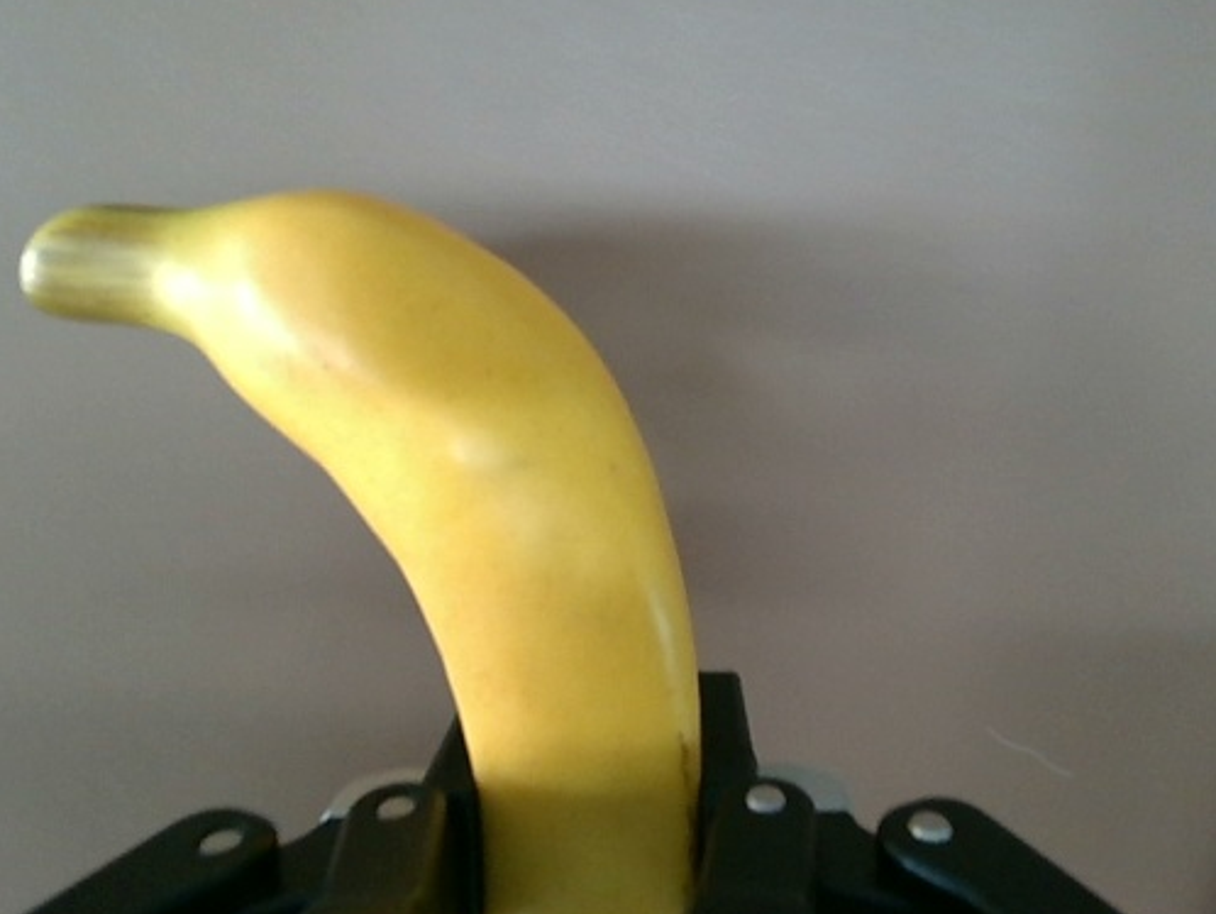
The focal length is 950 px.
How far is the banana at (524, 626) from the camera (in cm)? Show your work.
Actual size: about 10.9 cm
Opposite edges: (226, 204), (690, 860)
Apparent size = sqrt((690 - 226)^2 + (860 - 204)^2) = 804 px
Depth = focal length * actual size / apparent size = 950 * 10.9 / 804 = 12.9 cm
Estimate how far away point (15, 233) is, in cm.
25.6
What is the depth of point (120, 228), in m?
0.14
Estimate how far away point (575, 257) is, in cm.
26.0
